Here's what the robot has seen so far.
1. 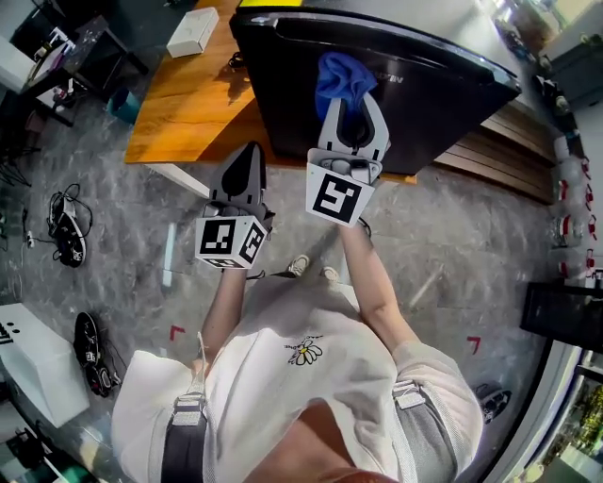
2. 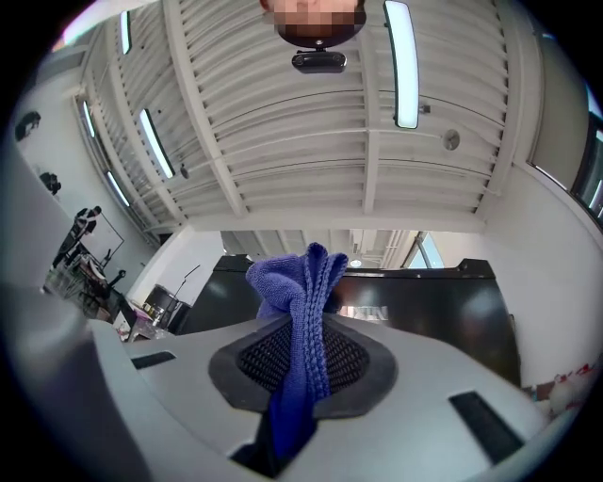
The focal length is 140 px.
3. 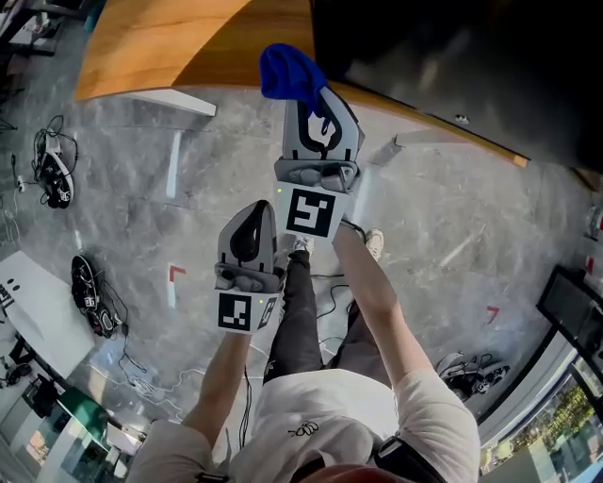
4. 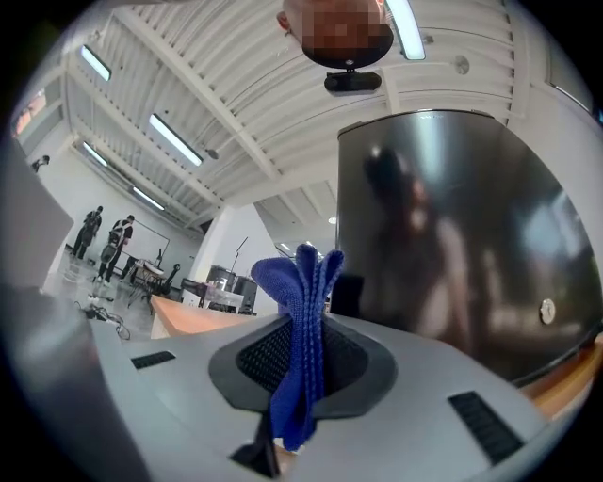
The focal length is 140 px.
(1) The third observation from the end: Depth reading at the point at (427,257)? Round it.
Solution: 336 cm
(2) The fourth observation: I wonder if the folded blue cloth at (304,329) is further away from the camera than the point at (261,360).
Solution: yes
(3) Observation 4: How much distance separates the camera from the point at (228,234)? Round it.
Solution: 298 cm
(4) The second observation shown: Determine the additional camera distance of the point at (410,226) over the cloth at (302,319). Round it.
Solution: 153 cm
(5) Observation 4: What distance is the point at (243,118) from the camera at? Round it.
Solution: 153 cm
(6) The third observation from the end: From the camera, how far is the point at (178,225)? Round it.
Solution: 262 cm
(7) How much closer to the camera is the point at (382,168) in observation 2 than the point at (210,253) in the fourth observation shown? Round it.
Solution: 120 cm
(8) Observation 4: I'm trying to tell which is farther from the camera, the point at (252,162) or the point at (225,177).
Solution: the point at (225,177)
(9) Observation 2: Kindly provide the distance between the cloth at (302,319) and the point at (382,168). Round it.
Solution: 189 cm
